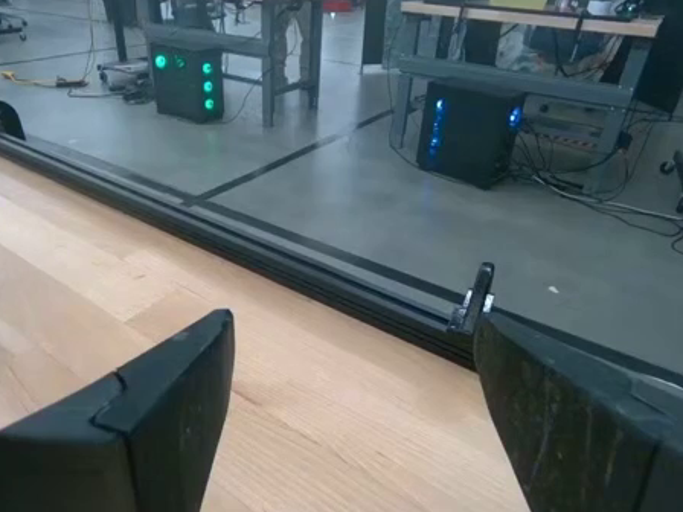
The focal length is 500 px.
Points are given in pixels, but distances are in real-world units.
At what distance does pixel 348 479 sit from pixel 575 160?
10.970 feet

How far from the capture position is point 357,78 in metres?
4.493

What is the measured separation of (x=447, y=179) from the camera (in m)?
2.754

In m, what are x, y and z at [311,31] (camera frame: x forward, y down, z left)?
(3.357, -1.543, 0.208)

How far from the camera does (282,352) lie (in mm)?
299

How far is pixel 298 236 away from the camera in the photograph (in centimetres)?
209.3

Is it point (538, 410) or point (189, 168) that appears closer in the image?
point (538, 410)

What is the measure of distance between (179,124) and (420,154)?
5.408 feet

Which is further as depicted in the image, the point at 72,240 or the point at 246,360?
the point at 72,240

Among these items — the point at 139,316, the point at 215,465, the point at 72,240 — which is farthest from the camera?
the point at 72,240

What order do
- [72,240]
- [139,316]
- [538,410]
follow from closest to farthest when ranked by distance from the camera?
1. [538,410]
2. [139,316]
3. [72,240]

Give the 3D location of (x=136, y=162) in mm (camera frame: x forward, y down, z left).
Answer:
(2666, -524, 1146)

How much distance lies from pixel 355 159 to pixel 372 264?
1.116m

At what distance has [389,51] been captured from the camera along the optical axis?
15.560 feet

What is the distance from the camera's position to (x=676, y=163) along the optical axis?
313.8cm

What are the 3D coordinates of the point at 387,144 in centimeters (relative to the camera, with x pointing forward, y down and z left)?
(314.3, -71.1, -28.9)

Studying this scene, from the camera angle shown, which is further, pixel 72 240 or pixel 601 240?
pixel 601 240

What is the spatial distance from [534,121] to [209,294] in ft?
8.681

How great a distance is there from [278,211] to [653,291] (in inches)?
62.66

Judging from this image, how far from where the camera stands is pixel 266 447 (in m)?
0.241

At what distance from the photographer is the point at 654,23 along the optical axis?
228.4 cm

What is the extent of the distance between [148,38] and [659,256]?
324.7cm

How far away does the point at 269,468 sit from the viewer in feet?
0.756
